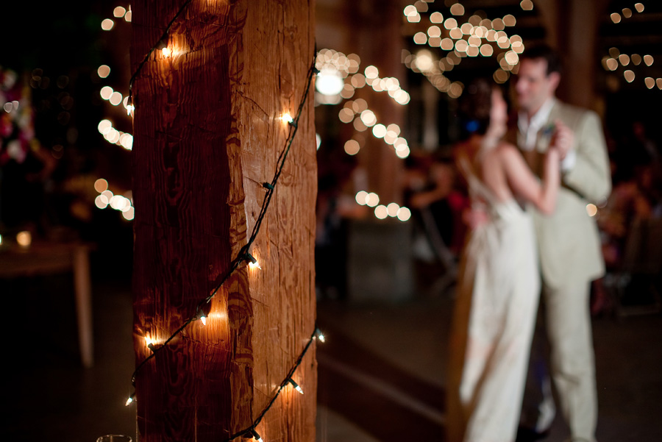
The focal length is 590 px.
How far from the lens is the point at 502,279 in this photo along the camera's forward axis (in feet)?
8.66

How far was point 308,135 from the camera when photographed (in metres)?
1.74

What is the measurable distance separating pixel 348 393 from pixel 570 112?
202cm

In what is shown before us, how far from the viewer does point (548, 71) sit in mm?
2635

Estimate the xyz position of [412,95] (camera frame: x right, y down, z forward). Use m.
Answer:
(2.02, -3.11, 14.77)

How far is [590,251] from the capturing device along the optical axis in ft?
8.80

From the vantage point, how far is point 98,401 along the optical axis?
3398mm

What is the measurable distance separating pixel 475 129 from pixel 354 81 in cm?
624

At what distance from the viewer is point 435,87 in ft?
48.1

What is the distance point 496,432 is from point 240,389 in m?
1.46

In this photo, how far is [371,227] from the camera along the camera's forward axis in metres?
5.96

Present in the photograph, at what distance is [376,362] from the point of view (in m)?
4.16

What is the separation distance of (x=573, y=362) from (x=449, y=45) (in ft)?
31.2

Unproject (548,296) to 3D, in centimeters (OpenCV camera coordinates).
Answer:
(99, 34, 270)

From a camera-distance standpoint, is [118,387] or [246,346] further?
[118,387]

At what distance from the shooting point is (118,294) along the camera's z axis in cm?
611

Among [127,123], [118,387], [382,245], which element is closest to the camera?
[118,387]

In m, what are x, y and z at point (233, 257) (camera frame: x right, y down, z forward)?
(-0.26, 0.10, 1.57)

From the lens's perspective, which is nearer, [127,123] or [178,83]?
[178,83]

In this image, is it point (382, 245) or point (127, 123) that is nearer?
point (382, 245)

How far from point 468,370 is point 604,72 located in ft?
30.1

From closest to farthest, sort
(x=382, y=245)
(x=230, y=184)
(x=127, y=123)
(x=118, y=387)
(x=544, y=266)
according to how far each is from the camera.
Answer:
(x=230, y=184)
(x=544, y=266)
(x=118, y=387)
(x=382, y=245)
(x=127, y=123)

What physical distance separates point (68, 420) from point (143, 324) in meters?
1.68
